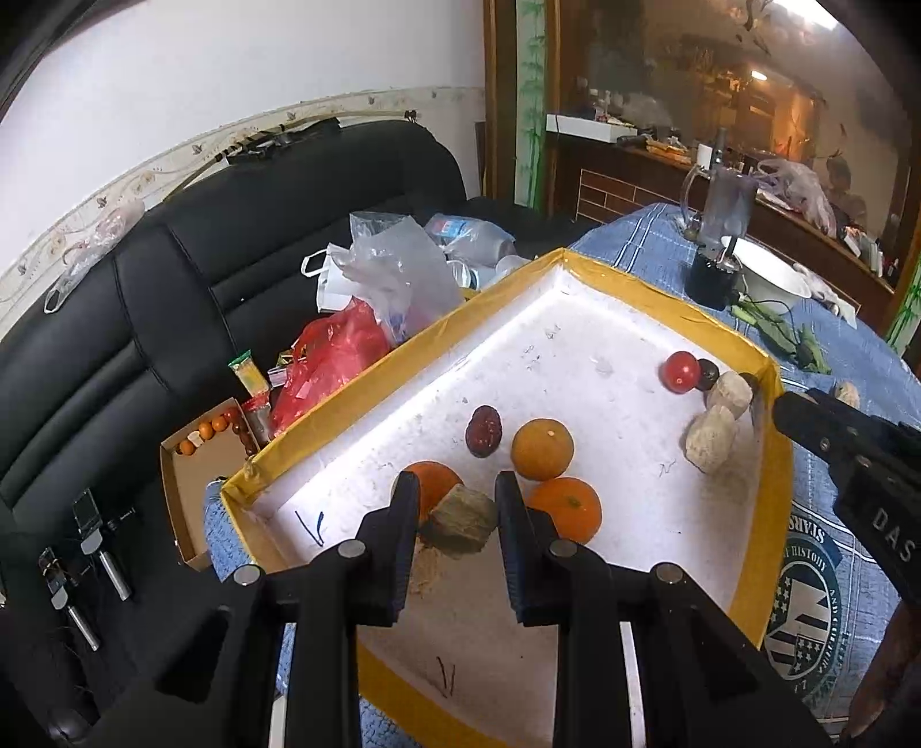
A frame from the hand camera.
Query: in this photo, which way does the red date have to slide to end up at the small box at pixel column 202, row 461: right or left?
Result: Left.
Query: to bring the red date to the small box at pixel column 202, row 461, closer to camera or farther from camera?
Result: Farther.
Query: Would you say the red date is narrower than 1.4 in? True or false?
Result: True.
